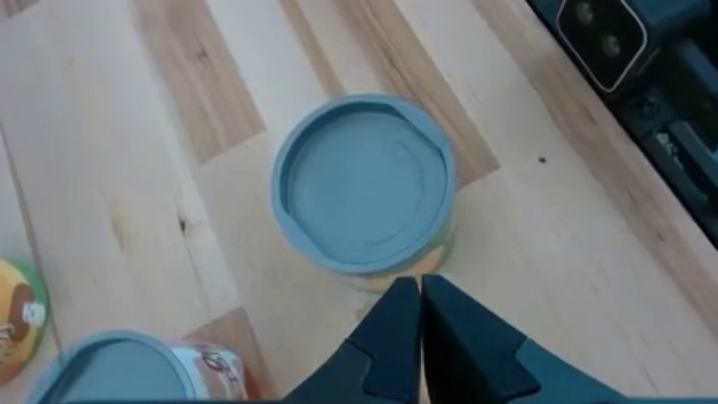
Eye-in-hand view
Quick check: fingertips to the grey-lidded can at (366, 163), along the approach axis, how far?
3.3 in
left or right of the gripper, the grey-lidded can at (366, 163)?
Left
